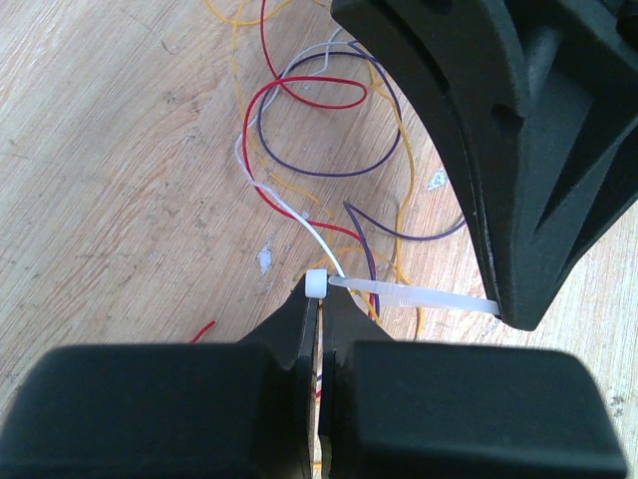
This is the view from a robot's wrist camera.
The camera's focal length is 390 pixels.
Give me the depth of pixel [313, 297]. A rough figure will do. -> The range from the camera to pixel [313, 297] is 0.11m.
Which of pixel [551, 239] and pixel [237, 419] is at the front, depth-wise? -> Of the two, pixel [551, 239] and pixel [237, 419], the one nearest the camera is pixel [237, 419].
If I'm looking through this camera, how far away is pixel [200, 239]? A rough figure will do. -> In camera coordinates, pixel [200, 239] has a depth of 0.23m.
Looking at this photo, is pixel [400, 60] or pixel [97, 150] farther from where the picture was taken? -> Of pixel [400, 60] and pixel [97, 150], the more remote from the camera is pixel [97, 150].
Any idea how far pixel [573, 317] is from pixel [237, 419]? A rough figure will do. -> Going straight from pixel [573, 317] to pixel [237, 419] covers 0.24m.
distance from pixel [200, 239] to pixel [551, 239]? A rough figure will do. -> The distance of pixel [200, 239] from pixel [551, 239] is about 0.18m.
Where along the depth axis is pixel [573, 317], counting from the camera? A rough figure will do. -> Looking through the camera, pixel [573, 317] is about 0.22m away.
